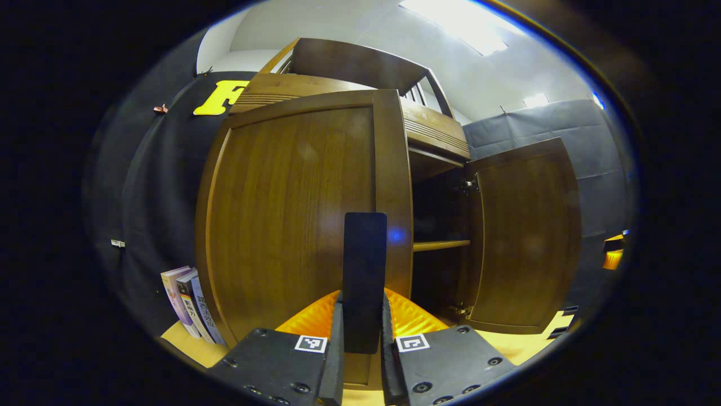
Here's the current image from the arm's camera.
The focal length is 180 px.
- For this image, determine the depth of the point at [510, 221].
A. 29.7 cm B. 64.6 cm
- A
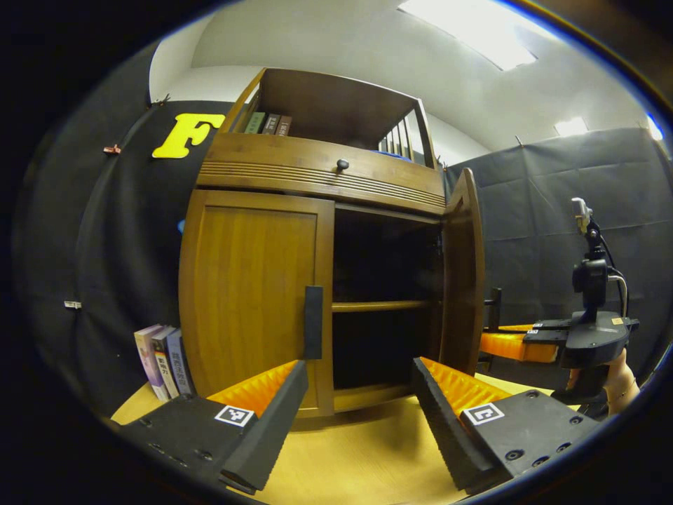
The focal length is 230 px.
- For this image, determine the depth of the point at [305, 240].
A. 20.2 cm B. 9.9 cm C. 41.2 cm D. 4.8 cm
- C
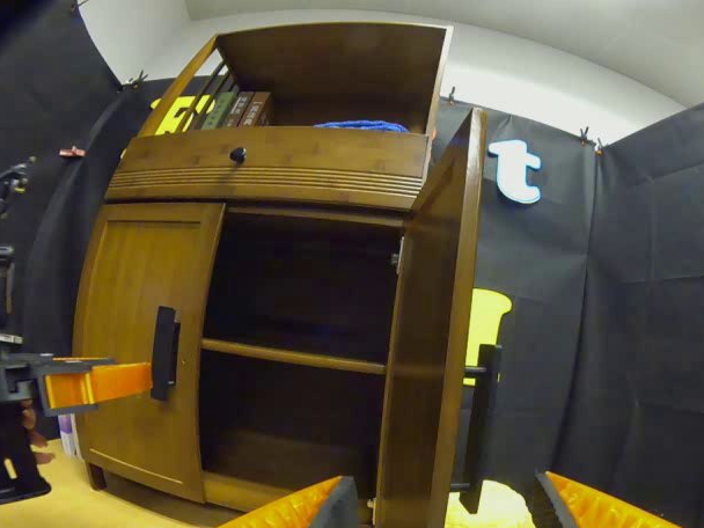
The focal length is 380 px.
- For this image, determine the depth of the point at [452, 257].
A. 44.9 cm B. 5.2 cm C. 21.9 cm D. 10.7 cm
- C
